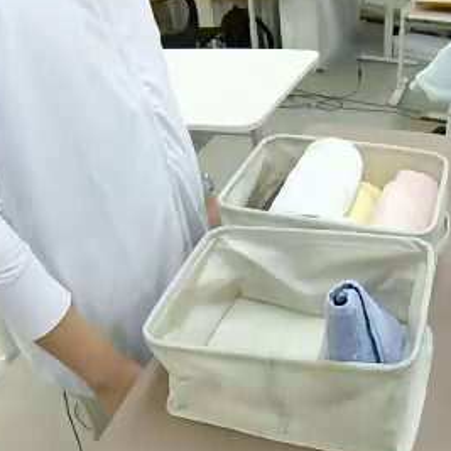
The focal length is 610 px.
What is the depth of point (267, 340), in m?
0.758
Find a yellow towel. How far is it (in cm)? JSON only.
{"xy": [370, 195], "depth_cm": 87.1}
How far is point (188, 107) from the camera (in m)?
1.400
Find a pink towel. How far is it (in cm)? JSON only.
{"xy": [407, 196], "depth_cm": 82.2}
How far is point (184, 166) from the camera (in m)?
0.838
